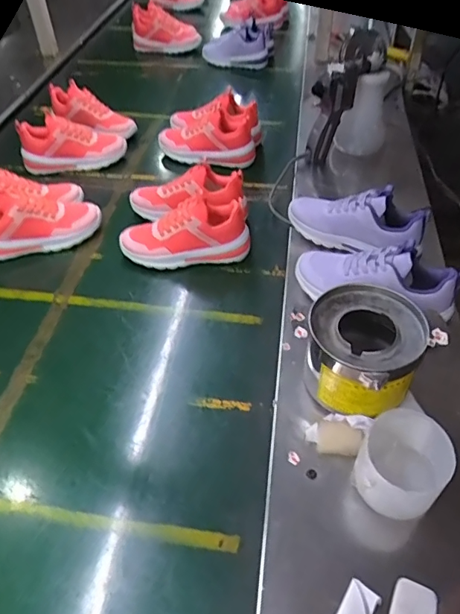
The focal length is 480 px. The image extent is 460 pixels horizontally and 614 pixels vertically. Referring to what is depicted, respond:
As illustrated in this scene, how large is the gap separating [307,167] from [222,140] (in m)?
0.19

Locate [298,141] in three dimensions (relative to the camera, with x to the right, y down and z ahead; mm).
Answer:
(157, -379, 1114)

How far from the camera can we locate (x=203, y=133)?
106.1cm

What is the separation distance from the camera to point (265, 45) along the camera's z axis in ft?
4.65

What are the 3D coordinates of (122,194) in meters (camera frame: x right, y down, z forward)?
(-0.224, -0.235, 1.010)

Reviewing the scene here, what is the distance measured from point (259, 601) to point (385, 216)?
1.900 feet

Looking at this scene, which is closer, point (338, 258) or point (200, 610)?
point (200, 610)

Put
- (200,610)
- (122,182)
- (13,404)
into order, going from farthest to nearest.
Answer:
1. (122,182)
2. (13,404)
3. (200,610)

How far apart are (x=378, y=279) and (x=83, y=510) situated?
48.8cm

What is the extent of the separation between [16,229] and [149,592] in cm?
63.2

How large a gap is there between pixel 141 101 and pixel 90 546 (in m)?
1.29

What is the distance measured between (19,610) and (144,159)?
3.132 ft

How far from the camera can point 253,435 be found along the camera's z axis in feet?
2.06

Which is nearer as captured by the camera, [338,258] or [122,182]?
[338,258]

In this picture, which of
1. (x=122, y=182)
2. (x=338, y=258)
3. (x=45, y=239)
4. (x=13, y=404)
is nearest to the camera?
(x=13, y=404)

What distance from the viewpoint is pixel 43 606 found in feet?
1.67

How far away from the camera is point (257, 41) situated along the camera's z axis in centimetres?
140.4

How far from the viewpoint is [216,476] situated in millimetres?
592

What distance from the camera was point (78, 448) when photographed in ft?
2.09

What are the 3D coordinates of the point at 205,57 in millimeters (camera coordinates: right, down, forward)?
(-75, -772, 1502)

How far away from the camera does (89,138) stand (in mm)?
1066

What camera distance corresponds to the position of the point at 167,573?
52.8 cm

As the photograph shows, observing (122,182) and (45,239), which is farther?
(122,182)
